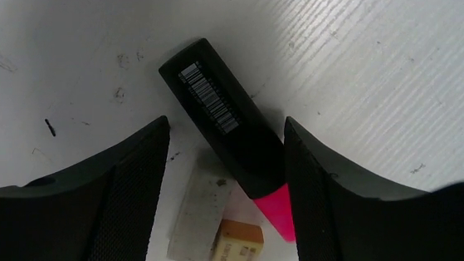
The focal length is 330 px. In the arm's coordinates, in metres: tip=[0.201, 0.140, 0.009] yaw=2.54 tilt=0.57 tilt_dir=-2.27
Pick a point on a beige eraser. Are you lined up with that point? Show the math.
Beige eraser: at (236, 253)
Where the gripper would land: (224, 122)
Offset right in the image ≈ 0.005 m
Offset up in the image ≈ -0.067 m
Image right, in the arm's axes = (cos(yaw), sin(yaw)) = (cos(2.54), sin(2.54)) = (-0.824, 0.566)
Image up, in the arm's axes = (-sin(yaw), cos(yaw)) = (-0.566, -0.824)
Move = offset right × image right + offset up × image up = 0.005 × (-0.824, 0.566) + (-0.067) × (-0.566, -0.824) = (0.034, 0.058) m
Target = tip + move = (0.201, 0.140) + (0.034, 0.058) = (0.235, 0.198) m
Length of the move = √(0.034² + 0.058²) = 0.067 m
Lined up (within 0.02 m)? 0.067 ≥ 0.02, so no
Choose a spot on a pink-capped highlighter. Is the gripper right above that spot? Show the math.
Pink-capped highlighter: at (222, 110)
Where the gripper would land: (224, 122)
Offset right in the image ≈ -0.001 m
Offset up in the image ≈ 0.010 m
Image right, in the arm's axes = (cos(yaw), sin(yaw)) = (cos(2.54), sin(2.54)) = (-0.824, 0.566)
Image up, in the arm's axes = (-sin(yaw), cos(yaw)) = (-0.566, -0.824)
Move = offset right × image right + offset up × image up = -0.001 × (-0.824, 0.566) + 0.010 × (-0.566, -0.824) = (-0.005, -0.009) m
Target = tip + move = (0.201, 0.140) + (-0.005, -0.009) = (0.196, 0.131) m
Length of the move = √((-0.005)² + (-0.009)²) = 0.010 m
Lined up (within 0.02 m)? 0.010 < 0.02, so yes
